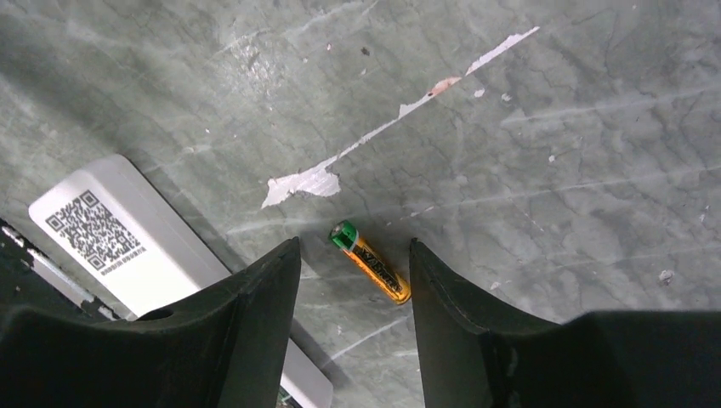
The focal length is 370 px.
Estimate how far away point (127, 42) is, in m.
0.124
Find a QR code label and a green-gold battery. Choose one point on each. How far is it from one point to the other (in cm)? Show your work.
QR code label: pixel (83, 223), depth ≈ 13.2 cm
Green-gold battery: pixel (343, 235), depth ≈ 14.1 cm
Difference across the image ≈ 9.3 cm
Depth difference = 14.1 − 13.2 = 0.9 cm
Straight-line distance = √(difference across the image² + depth difference²) = √(9.3² + 0.9²) = 9.3 cm
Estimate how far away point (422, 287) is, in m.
0.108
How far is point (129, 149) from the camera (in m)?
0.141
